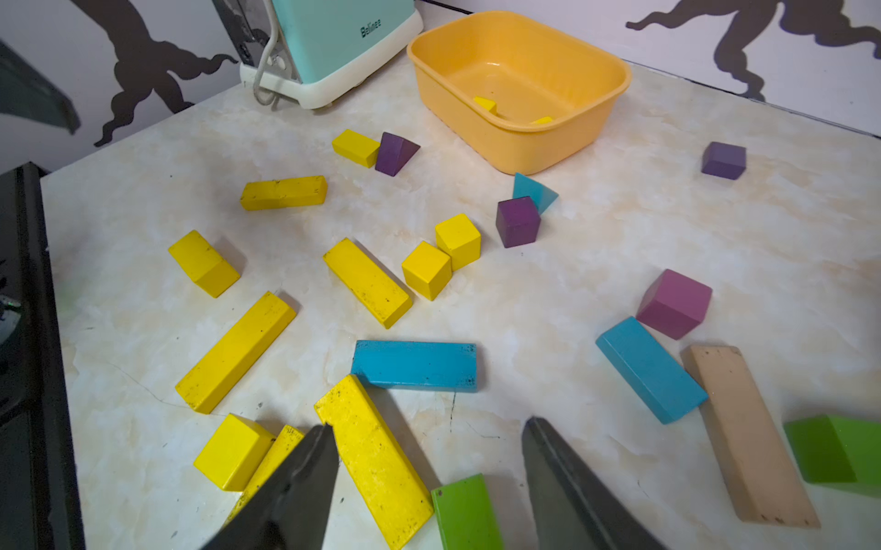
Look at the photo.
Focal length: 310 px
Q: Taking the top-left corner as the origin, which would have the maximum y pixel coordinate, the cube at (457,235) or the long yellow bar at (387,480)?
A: the long yellow bar
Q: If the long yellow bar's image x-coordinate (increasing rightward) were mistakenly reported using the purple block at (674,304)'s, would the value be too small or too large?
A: too large
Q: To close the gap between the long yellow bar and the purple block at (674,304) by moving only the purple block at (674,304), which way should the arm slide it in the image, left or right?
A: left
